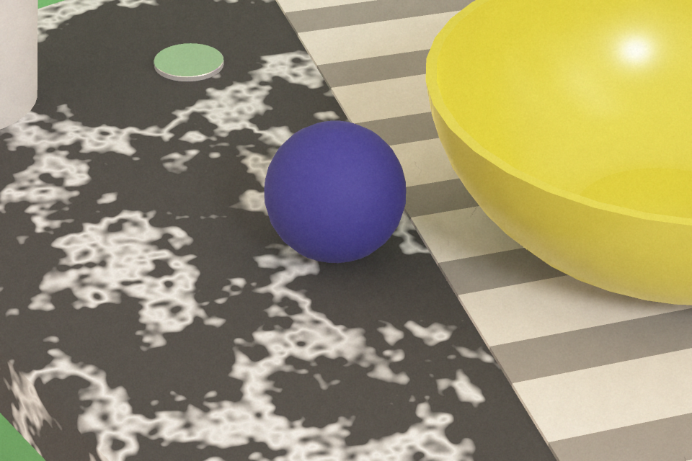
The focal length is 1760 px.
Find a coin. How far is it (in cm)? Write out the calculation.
Location: (188, 62)
Edge pixels: (154, 62), (223, 62)
Apparent size = 223 - 154 = 69 px
Physical size ≈ 2.3 cm
Distance from the camera = focal length · physical size / apparent size = 1760 · 2.3 / 69 = 58.7 cm
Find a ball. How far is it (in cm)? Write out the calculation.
Location: (335, 191)
Edge pixels: (264, 191), (405, 191)
Apparent size = 405 - 264 = 141 px
Physical size ≈ 3.9 cm
Distance from the camera = focal length · physical size / apparent size = 1760 · 3.9 / 141 = 48.7 cm
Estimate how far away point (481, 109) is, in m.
0.518
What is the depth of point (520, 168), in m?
0.520
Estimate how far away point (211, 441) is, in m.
0.436
